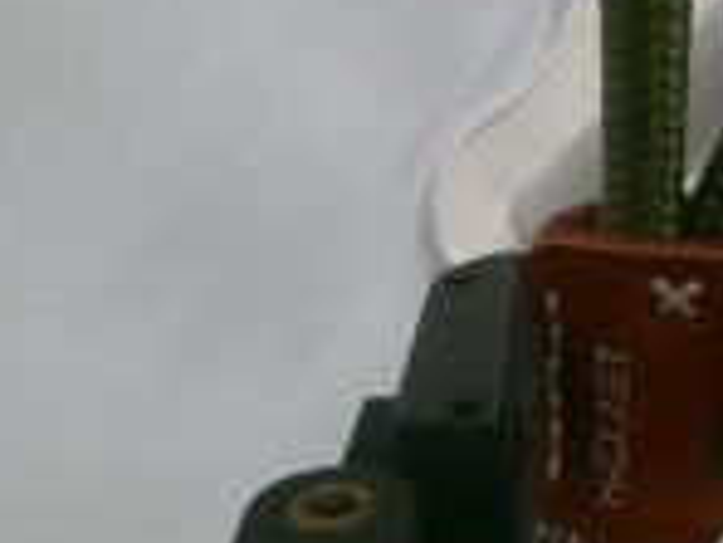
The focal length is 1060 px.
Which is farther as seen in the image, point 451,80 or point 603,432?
point 451,80

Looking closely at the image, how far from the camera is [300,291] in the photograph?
0.830 ft

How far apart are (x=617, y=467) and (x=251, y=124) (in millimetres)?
173

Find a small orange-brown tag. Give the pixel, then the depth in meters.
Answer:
[657,408], 0.098 meters

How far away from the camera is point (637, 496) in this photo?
10.0 centimetres

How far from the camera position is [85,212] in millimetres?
249

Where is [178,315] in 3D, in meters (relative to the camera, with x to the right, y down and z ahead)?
(-0.039, 0.010, 0.248)

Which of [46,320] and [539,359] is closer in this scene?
[539,359]

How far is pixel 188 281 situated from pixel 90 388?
3.1 centimetres

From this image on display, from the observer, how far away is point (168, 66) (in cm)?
25.7

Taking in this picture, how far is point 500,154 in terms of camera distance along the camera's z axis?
10.07 inches

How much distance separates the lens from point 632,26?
0.292 feet

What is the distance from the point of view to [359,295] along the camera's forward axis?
0.835 feet

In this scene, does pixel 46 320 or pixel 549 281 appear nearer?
pixel 549 281

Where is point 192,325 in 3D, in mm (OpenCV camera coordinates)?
(-36, 12, 248)

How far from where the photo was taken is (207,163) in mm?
255

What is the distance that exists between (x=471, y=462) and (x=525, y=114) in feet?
0.625

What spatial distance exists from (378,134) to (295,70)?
24 millimetres
